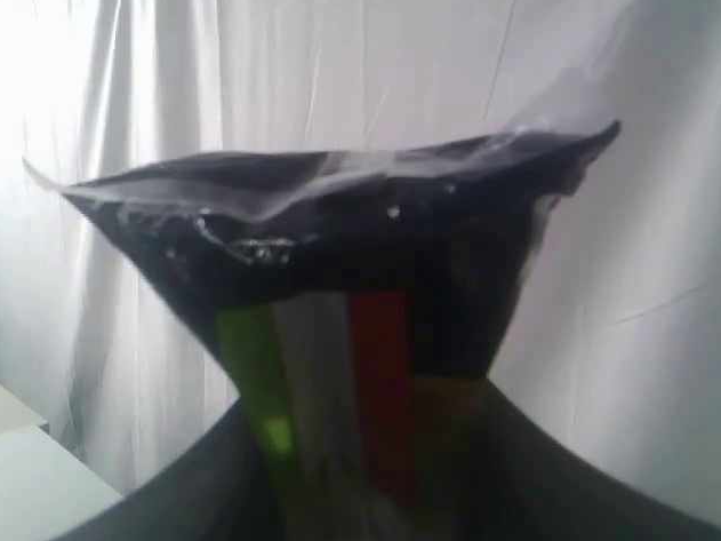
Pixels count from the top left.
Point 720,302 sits 41.3 cm from the camera.
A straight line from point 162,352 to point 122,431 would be 16.8 cm long.
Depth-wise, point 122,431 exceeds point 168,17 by 22.2 cm.
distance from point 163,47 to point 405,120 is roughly 30.6 cm
